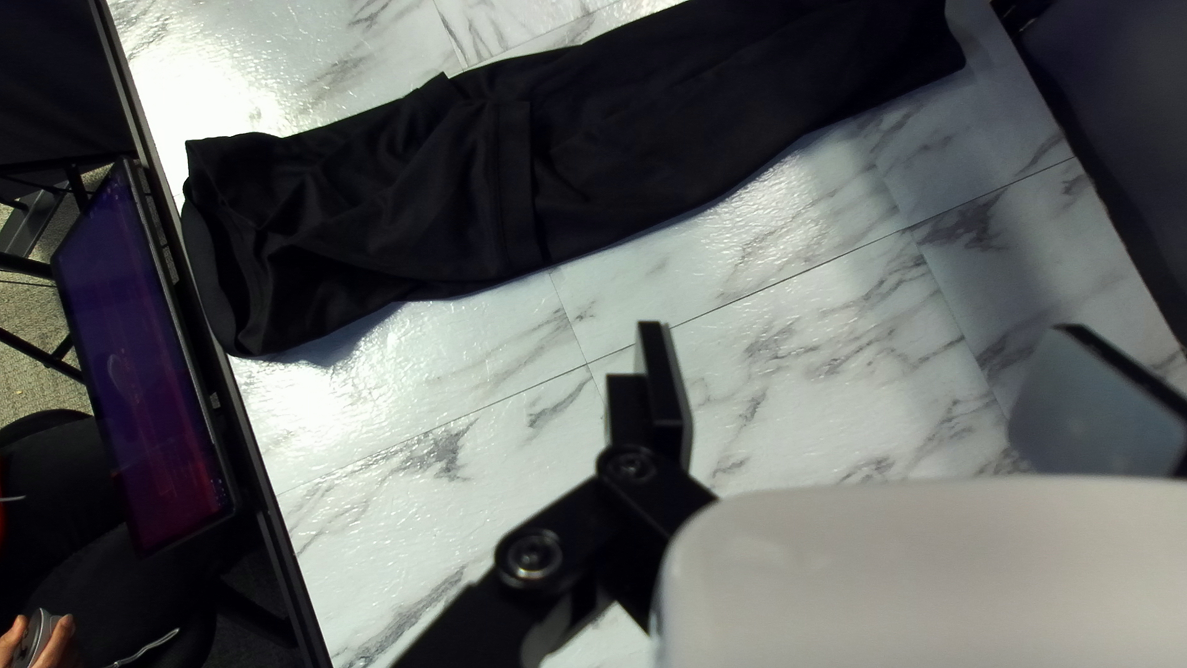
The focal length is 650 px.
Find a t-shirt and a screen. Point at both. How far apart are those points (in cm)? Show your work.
T-shirt: pixel (593, 148), depth ≈ 59.0 cm
Screen: pixel (143, 359), depth ≈ 63.5 cm
Gap across the image ≈ 47.8 cm
Depth gap = 63.5 - 59.0 = 4.5 cm
Distance = sqrt(gap across the image^2 + depth gap^2) = sqrt(47.8^2 + 4.5^2) = 48.0 cm
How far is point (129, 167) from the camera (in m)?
0.63
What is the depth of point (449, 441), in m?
0.58
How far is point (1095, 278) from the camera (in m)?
0.55
